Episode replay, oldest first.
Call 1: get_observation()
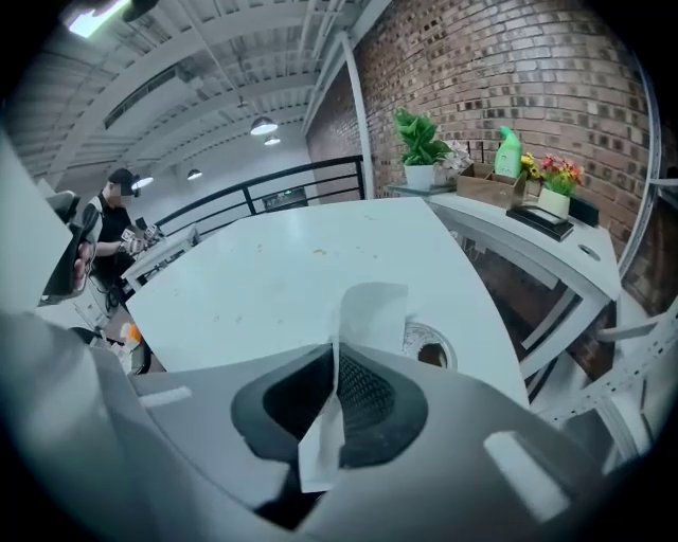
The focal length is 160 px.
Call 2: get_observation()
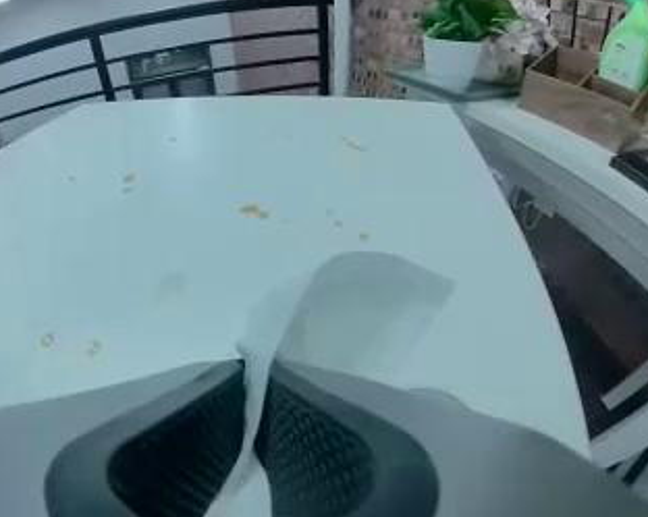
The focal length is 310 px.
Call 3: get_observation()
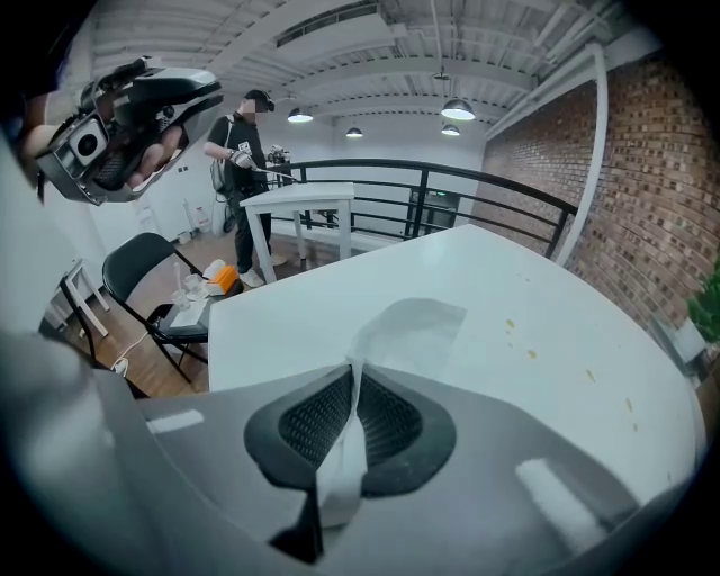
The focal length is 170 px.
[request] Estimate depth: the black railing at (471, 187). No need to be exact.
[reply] 444 centimetres
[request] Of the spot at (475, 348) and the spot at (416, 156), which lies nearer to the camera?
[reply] The spot at (475, 348)
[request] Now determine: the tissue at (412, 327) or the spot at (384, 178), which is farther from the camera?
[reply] The spot at (384, 178)
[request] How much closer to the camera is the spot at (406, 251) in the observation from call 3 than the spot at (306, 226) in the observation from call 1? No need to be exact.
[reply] 13 centimetres
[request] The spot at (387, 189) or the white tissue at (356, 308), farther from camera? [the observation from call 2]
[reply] The spot at (387, 189)
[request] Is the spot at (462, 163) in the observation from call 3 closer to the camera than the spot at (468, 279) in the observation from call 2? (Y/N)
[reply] N
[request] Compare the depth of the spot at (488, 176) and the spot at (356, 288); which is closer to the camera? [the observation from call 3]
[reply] The spot at (356, 288)
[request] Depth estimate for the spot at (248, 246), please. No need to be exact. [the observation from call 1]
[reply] 36 centimetres
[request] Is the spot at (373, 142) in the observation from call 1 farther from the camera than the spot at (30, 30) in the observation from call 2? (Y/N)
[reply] N
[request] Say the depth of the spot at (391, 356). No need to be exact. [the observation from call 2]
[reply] 17 centimetres
